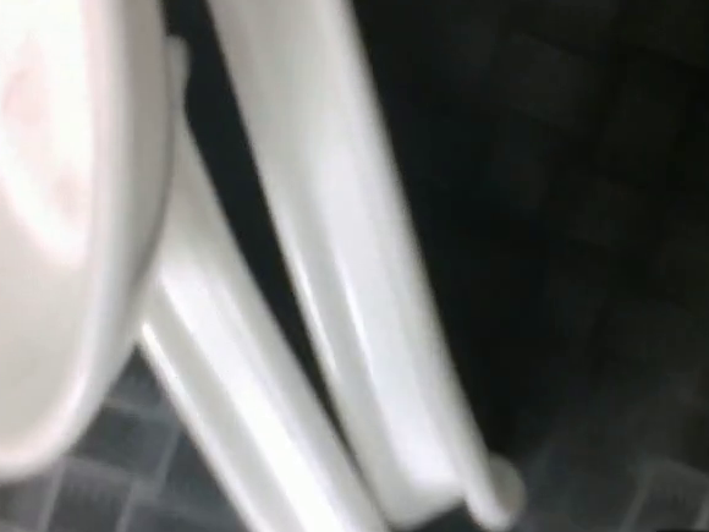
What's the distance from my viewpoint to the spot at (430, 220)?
Around 0.123m.
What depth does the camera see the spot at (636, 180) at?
Around 0.123m.
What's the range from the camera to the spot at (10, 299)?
Around 0.101m.
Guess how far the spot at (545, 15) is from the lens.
Around 0.119m.
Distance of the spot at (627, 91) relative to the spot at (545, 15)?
Around 0.012m.
